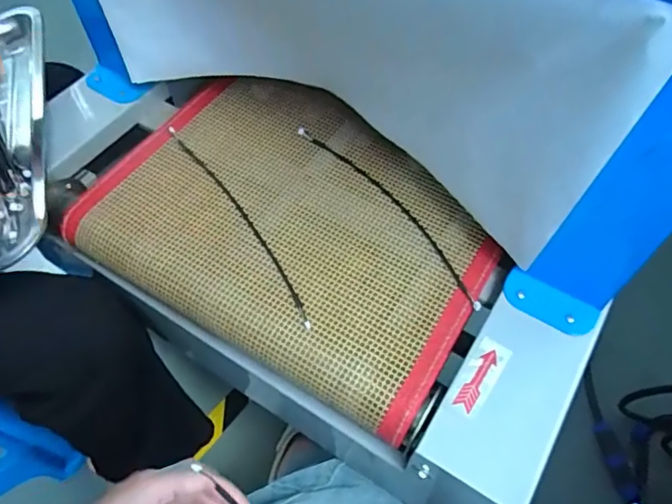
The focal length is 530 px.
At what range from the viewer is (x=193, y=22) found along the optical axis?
0.534 meters

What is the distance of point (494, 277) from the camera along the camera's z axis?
49.7 cm

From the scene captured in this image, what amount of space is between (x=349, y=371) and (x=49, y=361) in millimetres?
325

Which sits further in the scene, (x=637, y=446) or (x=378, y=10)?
(x=637, y=446)

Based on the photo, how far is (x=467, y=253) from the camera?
0.508m

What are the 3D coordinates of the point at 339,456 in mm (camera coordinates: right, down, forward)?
(4, 221, 575)

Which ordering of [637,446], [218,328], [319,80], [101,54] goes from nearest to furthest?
1. [218,328]
2. [319,80]
3. [101,54]
4. [637,446]

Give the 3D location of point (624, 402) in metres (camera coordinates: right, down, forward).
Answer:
(0.508, 0.265, 0.933)

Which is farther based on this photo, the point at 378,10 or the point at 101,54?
the point at 101,54

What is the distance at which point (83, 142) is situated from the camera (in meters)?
0.576

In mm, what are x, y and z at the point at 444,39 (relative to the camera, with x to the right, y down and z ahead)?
(80, -156, 390)

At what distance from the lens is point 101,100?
619mm

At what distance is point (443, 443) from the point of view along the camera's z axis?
39.8cm

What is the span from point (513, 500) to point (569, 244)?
19.7cm

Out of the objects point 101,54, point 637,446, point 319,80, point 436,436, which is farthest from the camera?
point 637,446

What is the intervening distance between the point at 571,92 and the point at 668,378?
28.76 inches

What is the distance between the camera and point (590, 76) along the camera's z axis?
0.318m

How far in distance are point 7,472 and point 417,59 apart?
89.2 centimetres

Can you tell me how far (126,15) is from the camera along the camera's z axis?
0.543 m

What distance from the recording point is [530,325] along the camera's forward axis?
453 millimetres

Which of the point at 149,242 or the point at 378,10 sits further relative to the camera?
the point at 149,242

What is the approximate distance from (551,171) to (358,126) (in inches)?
10.07

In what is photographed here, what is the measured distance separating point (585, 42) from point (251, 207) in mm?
341
